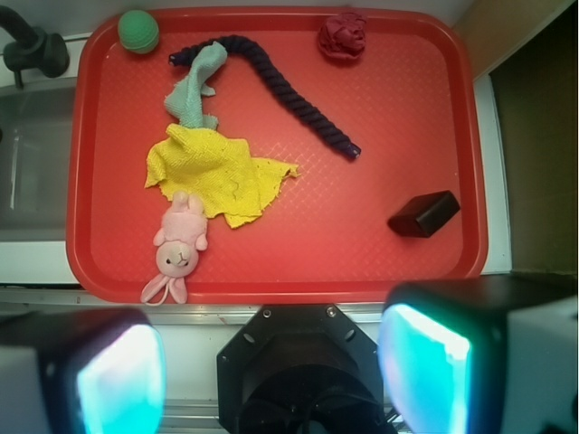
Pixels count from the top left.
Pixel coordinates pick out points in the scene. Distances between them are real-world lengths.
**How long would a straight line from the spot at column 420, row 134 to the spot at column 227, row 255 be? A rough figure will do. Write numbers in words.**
Two hundred thirty-six millimetres.

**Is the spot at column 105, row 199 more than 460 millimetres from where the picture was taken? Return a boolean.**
False

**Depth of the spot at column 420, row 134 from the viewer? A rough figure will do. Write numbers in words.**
Three hundred eight millimetres.

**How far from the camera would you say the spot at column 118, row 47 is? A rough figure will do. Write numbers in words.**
Three hundred ten millimetres.

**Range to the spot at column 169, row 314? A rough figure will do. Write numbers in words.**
Two hundred ninety-two millimetres.

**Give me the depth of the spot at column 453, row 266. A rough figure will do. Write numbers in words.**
Two hundred ninety-six millimetres.

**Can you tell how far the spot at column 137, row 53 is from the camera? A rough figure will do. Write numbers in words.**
Three hundred three millimetres.

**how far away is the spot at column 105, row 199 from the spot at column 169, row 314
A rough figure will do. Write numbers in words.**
One hundred thirty-three millimetres.

